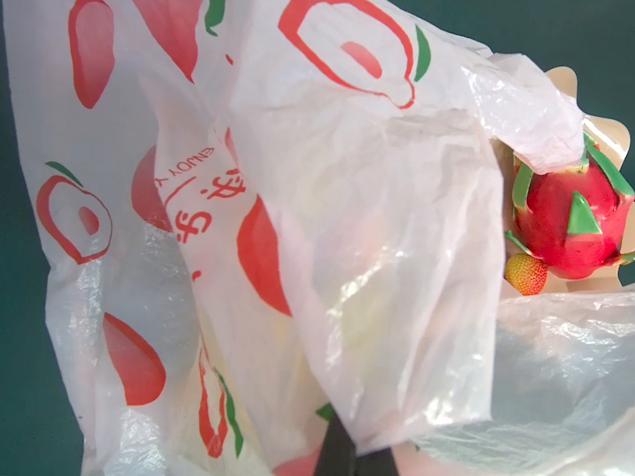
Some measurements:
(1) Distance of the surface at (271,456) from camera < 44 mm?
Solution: No
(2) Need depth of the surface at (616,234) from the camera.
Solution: 267 mm
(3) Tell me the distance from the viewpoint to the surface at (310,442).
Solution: 87 mm
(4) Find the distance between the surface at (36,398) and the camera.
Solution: 232 mm
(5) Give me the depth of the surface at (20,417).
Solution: 229 mm
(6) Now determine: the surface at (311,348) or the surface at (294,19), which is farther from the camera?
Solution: The surface at (294,19)
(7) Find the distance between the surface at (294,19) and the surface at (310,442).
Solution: 130 mm
